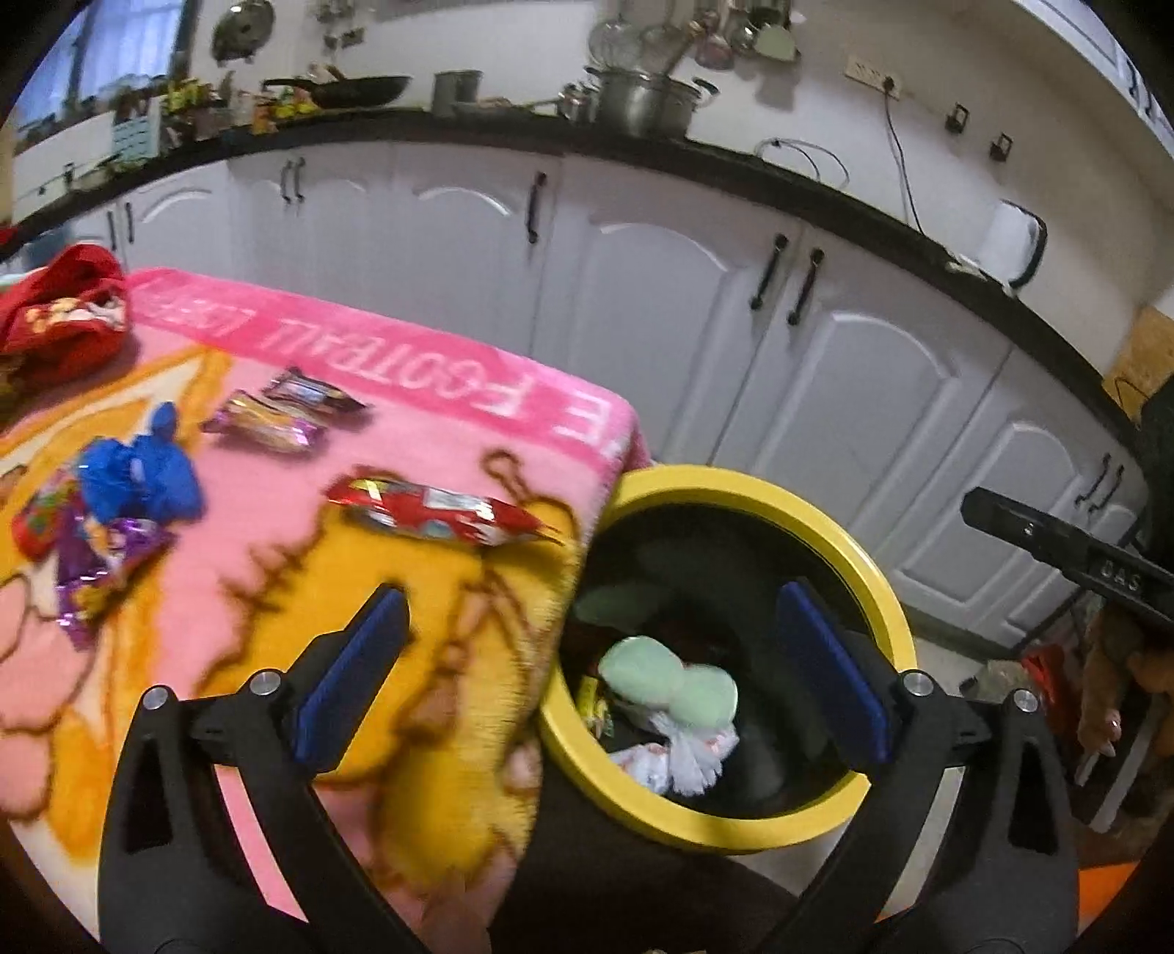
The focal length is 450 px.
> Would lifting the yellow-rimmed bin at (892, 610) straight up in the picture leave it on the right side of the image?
Yes.
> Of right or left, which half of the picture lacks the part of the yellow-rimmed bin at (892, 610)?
Left.
